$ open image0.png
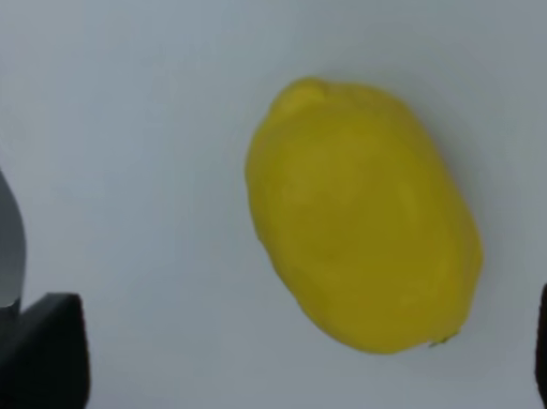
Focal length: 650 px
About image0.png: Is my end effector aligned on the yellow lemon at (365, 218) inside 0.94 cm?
No
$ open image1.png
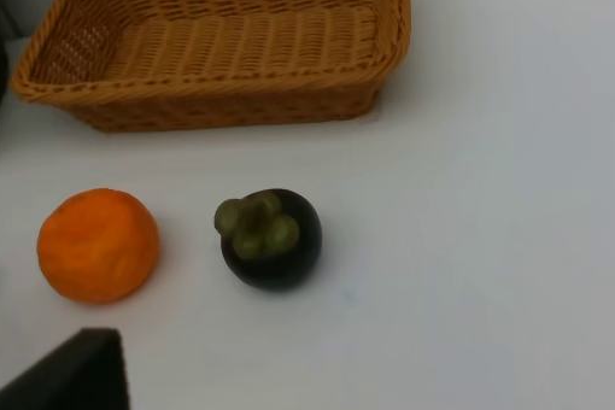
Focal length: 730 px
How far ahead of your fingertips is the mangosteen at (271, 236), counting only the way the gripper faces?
About 27.6 cm
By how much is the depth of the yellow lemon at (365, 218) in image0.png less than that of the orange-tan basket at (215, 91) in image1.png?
32.0 cm
